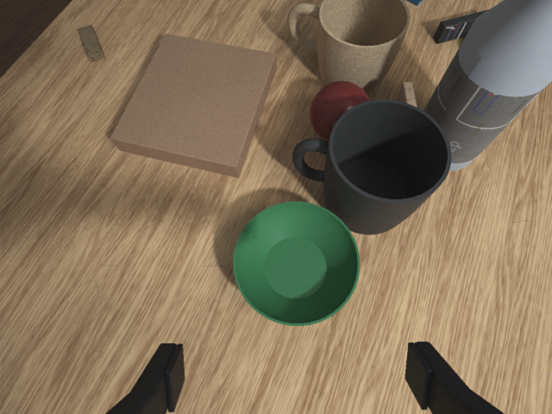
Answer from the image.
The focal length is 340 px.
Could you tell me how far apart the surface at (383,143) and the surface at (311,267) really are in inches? 5.0 inches
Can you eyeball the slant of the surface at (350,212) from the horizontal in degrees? 88 degrees
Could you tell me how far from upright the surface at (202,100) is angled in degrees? 90 degrees
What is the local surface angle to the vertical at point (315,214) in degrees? 33 degrees
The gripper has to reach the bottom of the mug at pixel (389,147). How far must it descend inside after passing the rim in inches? 3.1 inches
